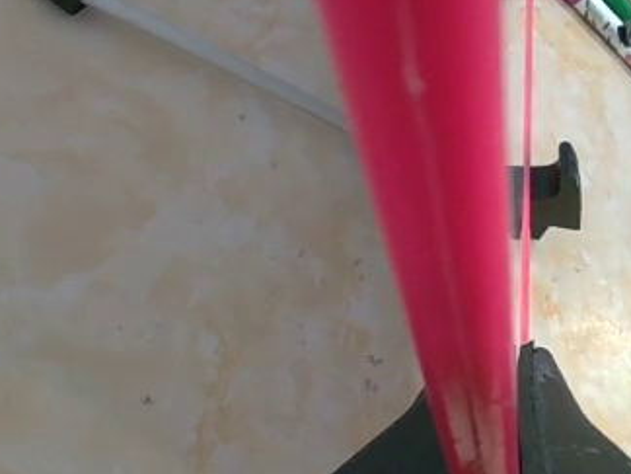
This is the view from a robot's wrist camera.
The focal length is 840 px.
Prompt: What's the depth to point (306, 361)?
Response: ~21.1 centimeters

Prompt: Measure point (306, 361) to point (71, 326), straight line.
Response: ~5.5 centimeters

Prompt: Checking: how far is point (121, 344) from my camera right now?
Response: ~19.0 centimeters

